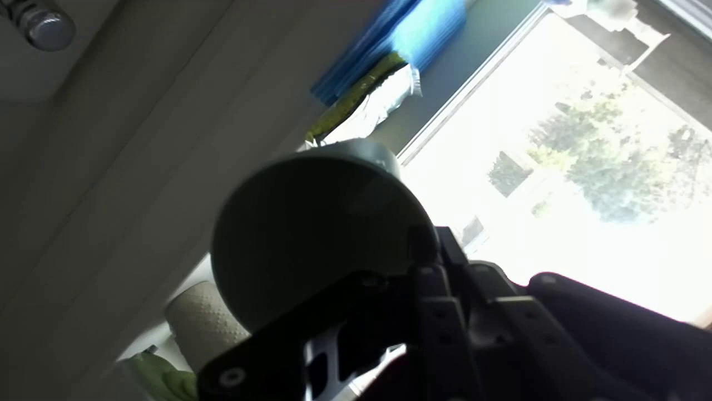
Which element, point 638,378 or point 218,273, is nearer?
point 638,378

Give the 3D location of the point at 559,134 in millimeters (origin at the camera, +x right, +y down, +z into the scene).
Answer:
(241, -83, 492)

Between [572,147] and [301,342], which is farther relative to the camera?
[572,147]

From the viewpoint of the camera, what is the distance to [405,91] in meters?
0.410

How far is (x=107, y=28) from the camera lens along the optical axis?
44.4 centimetres

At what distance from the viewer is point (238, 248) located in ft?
0.553

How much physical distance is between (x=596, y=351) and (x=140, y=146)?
1.584 feet

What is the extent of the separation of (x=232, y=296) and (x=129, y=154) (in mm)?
382

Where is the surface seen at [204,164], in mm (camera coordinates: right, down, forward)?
(-166, -42, 440)

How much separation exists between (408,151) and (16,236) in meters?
0.488

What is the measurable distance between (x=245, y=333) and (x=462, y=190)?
31.1cm

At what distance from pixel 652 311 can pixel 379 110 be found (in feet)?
1.076

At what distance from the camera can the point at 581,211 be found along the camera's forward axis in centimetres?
49.1

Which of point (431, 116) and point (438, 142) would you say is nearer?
point (431, 116)

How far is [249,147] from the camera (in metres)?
0.423

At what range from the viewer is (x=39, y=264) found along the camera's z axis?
19.88 inches

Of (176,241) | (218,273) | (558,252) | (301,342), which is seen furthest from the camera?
(558,252)

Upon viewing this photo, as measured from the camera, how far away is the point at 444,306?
0.100 metres

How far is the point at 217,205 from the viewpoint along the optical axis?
43.5 cm

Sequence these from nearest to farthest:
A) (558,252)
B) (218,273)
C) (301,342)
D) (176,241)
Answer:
(301,342), (218,273), (176,241), (558,252)

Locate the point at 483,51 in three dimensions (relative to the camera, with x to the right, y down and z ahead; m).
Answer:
(0.134, -0.164, 0.443)

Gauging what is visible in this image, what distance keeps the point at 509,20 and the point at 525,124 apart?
12.5 cm

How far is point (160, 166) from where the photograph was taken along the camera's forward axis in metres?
0.456
